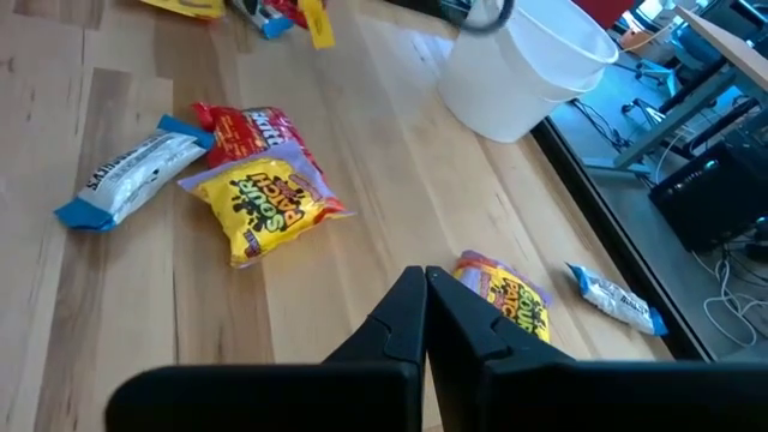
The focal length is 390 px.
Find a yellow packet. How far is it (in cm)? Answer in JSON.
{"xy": [270, 198], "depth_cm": 21.3}
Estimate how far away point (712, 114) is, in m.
2.788
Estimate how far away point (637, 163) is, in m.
2.645
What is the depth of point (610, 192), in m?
2.352
